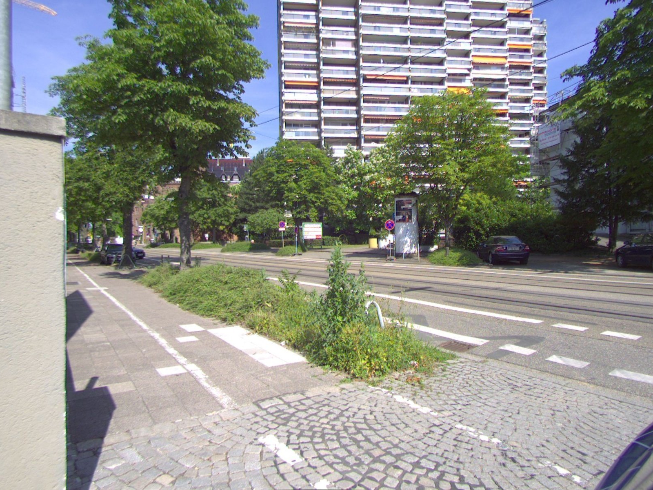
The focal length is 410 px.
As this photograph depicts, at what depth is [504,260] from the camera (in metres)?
21.6

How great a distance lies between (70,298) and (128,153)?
12475mm

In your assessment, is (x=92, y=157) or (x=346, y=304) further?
(x=92, y=157)

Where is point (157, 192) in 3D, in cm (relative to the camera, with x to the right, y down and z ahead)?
(-914, -273, 2169)

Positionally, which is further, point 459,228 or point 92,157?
point 459,228

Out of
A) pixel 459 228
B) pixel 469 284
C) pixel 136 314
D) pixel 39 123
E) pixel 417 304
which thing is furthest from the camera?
pixel 459 228

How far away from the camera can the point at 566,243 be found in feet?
77.0

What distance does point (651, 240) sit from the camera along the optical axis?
15.9 m

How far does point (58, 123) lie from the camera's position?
180cm

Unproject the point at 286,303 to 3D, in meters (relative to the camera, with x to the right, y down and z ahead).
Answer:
(-0.75, 1.05, 7.60)

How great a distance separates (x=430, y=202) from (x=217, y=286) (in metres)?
23.9

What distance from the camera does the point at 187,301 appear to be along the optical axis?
30.0 ft

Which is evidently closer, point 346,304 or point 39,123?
point 39,123

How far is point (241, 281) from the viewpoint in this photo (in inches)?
359

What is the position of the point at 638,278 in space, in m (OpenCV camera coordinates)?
(10.01, 1.02, 13.20)

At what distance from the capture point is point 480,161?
22166mm

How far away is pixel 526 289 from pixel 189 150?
11.0 metres

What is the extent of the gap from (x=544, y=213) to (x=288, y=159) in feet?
70.2

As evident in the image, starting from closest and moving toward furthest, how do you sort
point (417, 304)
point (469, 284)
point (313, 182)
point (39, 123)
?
point (39, 123), point (417, 304), point (469, 284), point (313, 182)

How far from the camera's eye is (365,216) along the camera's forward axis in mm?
49834

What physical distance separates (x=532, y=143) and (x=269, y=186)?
968 inches

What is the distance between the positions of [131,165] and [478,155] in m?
19.3

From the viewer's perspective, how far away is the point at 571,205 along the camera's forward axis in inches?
863
